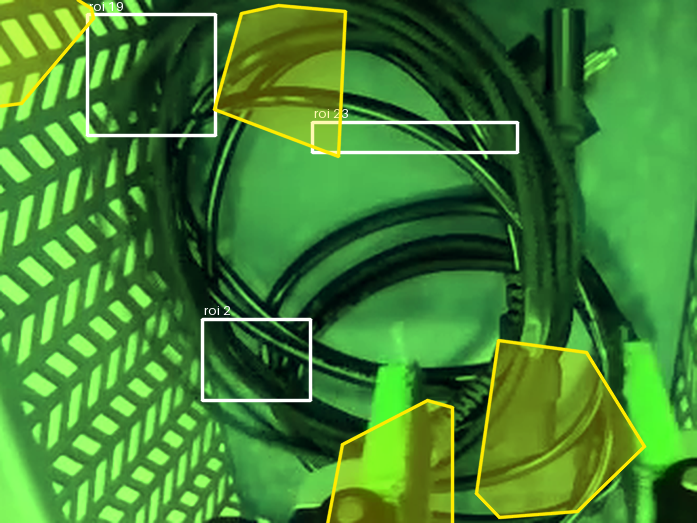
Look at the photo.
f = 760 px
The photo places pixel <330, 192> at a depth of 28.9 cm.
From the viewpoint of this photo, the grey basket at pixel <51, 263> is 23.8 cm away.
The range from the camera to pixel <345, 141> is 27.9 cm.
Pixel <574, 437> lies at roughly 28.6 cm from the camera.
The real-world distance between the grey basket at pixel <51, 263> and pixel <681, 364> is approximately 22.8 cm.
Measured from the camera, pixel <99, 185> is 25.8 cm away.
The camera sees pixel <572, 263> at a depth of 22.5 cm.
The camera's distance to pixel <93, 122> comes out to 25.0 cm.
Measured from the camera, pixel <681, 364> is 26.8 cm away.
